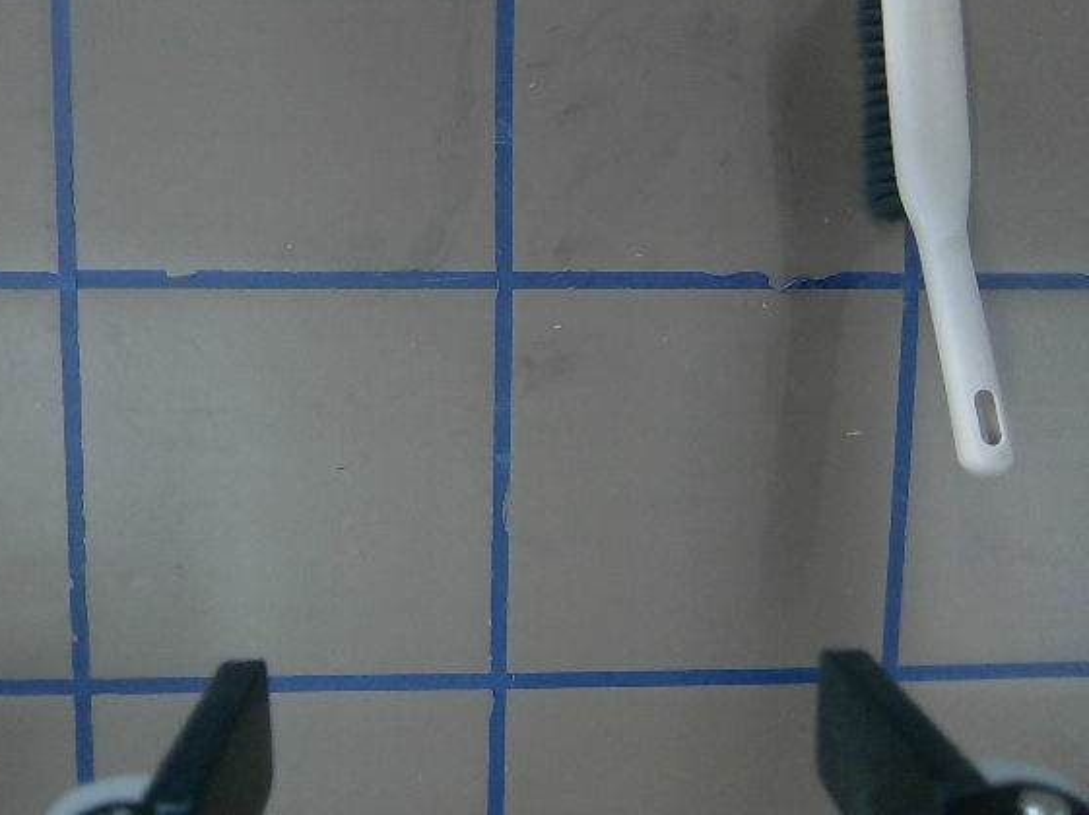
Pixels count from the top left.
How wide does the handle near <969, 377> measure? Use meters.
0.025 metres
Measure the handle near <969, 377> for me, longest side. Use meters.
0.124 metres
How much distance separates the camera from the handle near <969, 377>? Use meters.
0.451 metres
